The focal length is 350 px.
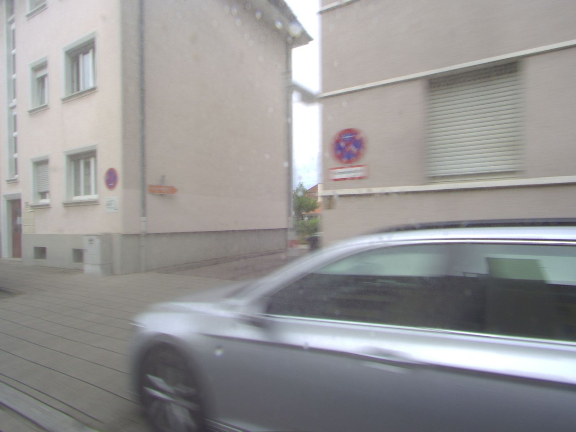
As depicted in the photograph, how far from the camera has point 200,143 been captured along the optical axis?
11.9 m

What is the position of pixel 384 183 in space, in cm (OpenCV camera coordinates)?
(150, -49, 562)

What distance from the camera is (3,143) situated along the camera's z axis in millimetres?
13166

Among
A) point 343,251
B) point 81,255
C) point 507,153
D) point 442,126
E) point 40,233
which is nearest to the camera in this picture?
point 343,251

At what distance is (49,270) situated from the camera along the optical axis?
10.3 m

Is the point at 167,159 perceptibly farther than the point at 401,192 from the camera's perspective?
Yes

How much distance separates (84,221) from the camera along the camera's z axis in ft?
33.6

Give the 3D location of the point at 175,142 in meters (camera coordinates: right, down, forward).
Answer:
(-3.52, -2.19, 10.87)

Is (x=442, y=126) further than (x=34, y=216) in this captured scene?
No

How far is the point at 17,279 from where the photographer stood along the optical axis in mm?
8681

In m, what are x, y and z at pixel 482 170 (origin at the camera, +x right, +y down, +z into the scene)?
(2.73, -0.61, 5.13)

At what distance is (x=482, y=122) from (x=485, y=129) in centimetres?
11

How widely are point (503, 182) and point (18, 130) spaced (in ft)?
49.2

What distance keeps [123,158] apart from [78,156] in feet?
8.15

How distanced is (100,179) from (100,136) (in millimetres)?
1174

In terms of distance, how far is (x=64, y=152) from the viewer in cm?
1069

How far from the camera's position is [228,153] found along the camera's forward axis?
13069mm

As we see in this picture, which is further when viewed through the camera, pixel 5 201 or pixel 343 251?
pixel 5 201

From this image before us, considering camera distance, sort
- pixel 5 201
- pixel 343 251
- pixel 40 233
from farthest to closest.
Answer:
pixel 5 201 > pixel 40 233 > pixel 343 251

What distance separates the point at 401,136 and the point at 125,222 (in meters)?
7.30

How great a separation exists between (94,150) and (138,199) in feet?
6.93

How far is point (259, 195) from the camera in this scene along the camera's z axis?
14.9m

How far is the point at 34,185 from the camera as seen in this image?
11742 mm
